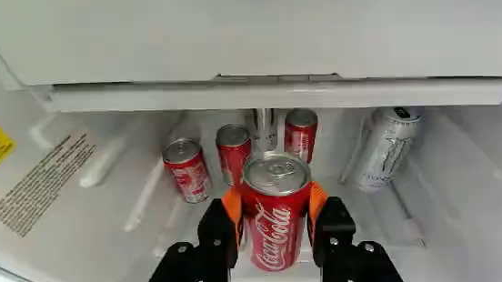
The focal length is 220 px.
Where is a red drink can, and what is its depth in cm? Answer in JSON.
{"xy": [276, 187], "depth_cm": 16.4}
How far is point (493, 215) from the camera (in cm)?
20.7
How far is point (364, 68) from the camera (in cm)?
13.5
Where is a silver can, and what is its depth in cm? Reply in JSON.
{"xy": [395, 126], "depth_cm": 29.9}
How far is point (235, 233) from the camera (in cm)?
14.2
